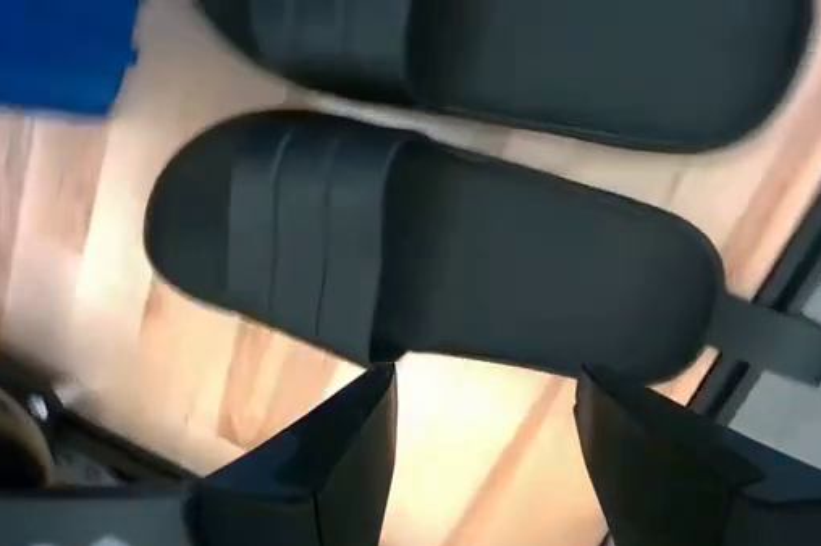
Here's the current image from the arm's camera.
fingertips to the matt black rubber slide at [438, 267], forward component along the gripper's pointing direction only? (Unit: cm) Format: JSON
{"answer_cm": 11.7}

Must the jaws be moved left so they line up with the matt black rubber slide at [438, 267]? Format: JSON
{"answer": true}

